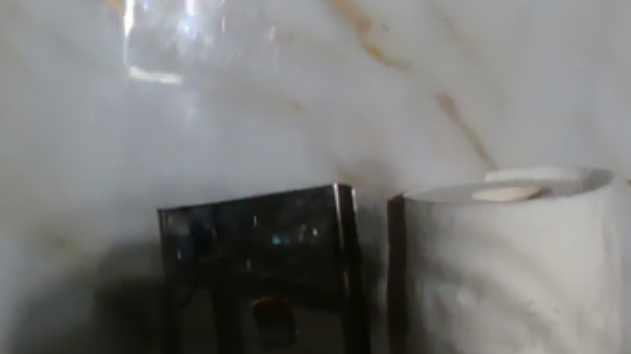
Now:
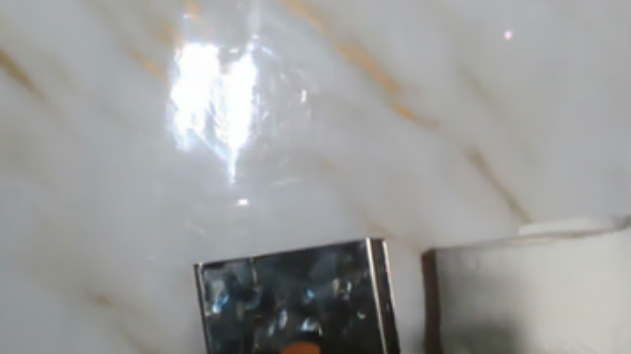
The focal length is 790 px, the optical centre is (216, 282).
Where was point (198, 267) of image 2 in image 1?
[163, 212]
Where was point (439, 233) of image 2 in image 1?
[405, 177]
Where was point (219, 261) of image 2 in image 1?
[184, 207]
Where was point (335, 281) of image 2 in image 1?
[301, 227]
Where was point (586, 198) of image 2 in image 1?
[551, 145]
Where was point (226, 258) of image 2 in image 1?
[191, 203]
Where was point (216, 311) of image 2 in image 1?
[180, 256]
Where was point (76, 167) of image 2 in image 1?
[28, 101]
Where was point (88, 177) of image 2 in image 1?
[42, 113]
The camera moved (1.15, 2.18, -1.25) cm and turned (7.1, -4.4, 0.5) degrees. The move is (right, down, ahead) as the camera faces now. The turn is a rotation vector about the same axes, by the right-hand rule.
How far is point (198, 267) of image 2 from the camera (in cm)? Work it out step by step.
Match in image 1: (163, 212)
Lens distortion: small
With the camera's turn undone = (163, 212) rotated by (-7.1, 4.4, -0.5) degrees = (224, 310)
Parallax in y = 310 − 267 = 43 px
Pixels from centre = 310 − 282 = 28 px
Depth = (focal length × move down − pixels from centre × move ahead) ÷ parallax = (790 × 2.18 − 28 × (-1.25)) ÷ 43 = (1722.2 − (-35)) ÷ 43 = 1757.2 ÷ 43 = 40.9 cm
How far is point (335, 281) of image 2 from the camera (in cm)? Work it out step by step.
Match in image 1: (301, 227)
Lens distortion: small
With the camera's turn undone = (301, 227) rotated by (-7.1, 4.4, -0.5) degrees = (363, 324)
Parallax in y = 324 − 281 = 43 px
Pixels from centre = 324 − 282 = 42 px
Depth = (focal length × move down − pixels from centre × move ahead) ÷ parallax = (790 × 2.18 − 42 × (-1.25)) ÷ 43 = (1722.2 − (-52.5)) ÷ 43 = 1774.7 ÷ 43 = 41.3 cm
